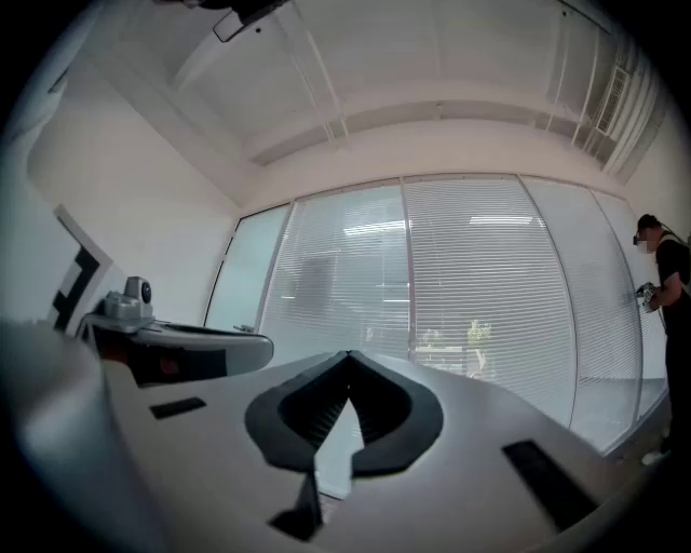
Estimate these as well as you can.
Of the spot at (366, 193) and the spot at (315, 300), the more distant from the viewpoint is the spot at (366, 193).
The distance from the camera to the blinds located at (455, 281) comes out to 0.879 meters.
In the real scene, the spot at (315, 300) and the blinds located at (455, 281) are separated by 0.926 meters, point to point.
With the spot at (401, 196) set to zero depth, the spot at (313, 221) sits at 0.214 meters.
